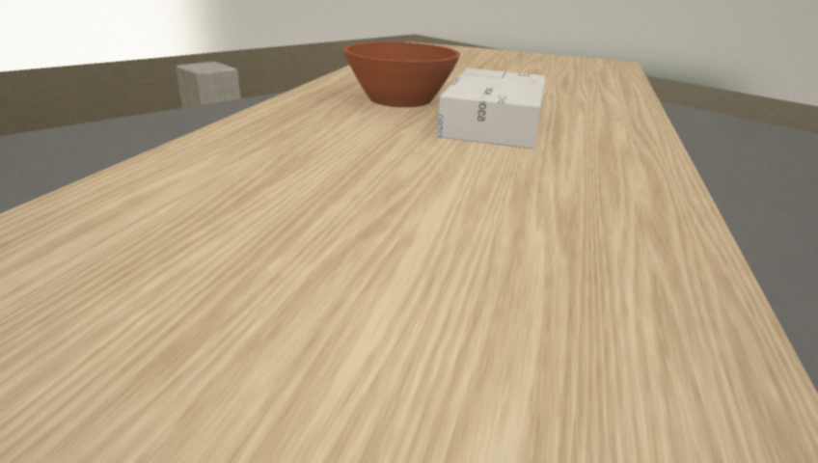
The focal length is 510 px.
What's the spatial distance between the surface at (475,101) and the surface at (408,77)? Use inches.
~3.0 inches
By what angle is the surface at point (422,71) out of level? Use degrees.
~66 deg
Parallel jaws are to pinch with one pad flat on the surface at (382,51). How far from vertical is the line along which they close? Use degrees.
~67 deg
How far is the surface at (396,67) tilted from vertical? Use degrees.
~20 deg
